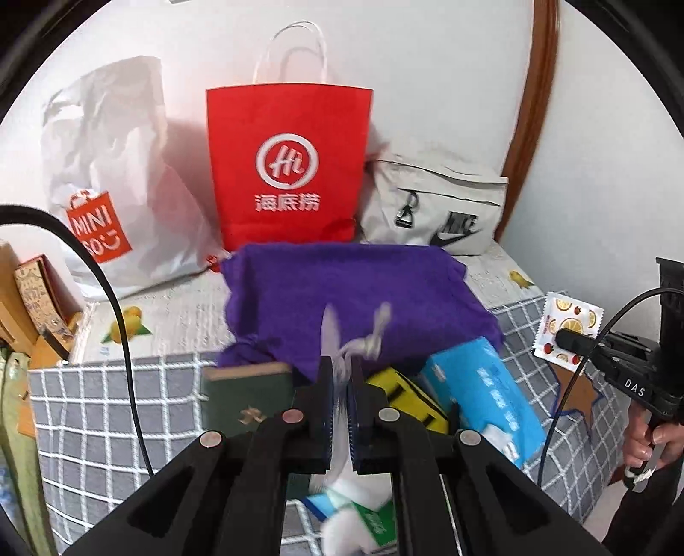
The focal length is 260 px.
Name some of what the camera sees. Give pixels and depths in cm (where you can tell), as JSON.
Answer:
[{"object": "red paper bag", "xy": [286, 167], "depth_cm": 33.4}, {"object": "dark green book", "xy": [246, 397], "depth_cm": 19.5}, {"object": "white Miniso bag", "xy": [111, 183]}]

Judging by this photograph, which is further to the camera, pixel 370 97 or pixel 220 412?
pixel 370 97

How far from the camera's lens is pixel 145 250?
27.0 centimetres

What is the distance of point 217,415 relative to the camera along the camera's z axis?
180 millimetres

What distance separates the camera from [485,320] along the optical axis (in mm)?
326

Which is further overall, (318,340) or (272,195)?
(272,195)

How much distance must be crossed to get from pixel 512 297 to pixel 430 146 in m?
0.326

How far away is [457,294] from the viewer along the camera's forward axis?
38.1 cm

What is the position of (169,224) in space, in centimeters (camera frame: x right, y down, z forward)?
(-22.1, -9.6, 28.3)

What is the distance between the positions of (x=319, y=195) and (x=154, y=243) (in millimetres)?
248

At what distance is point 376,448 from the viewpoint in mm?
68

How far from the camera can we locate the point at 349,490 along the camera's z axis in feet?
0.493

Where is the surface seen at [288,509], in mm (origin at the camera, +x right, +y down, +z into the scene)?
(-44, 192, 178)

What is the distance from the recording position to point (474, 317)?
0.342 meters

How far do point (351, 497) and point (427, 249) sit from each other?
0.393 metres

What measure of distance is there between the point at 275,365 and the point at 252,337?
50 millimetres

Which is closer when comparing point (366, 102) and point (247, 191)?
point (366, 102)

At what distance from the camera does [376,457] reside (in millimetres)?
65
